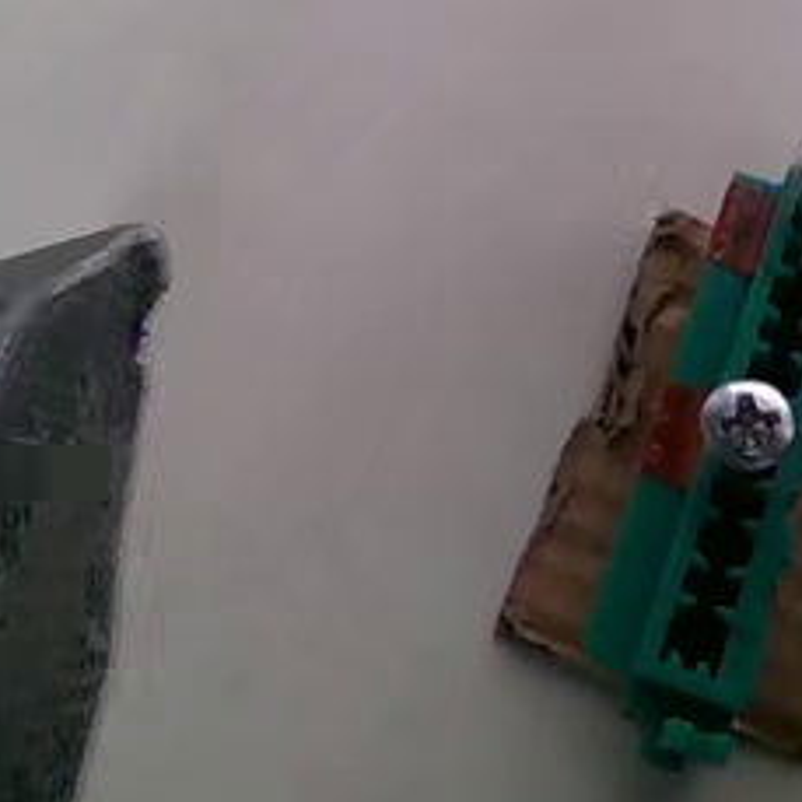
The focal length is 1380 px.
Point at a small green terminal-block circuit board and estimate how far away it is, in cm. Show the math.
Position in the image: (698, 562)
Opposite edges: (645, 754), (801, 183)
Apparent size = sqrt((801 - 645)^2 + (754 - 183)^2) = 592 px
True size ≈ 4.6 cm
Depth = focal length * true size / apparent size = 1380 * 4.6 / 592 = 10.7 cm
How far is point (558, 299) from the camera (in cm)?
12.2
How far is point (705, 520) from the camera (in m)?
0.105
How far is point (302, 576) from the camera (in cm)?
11.1
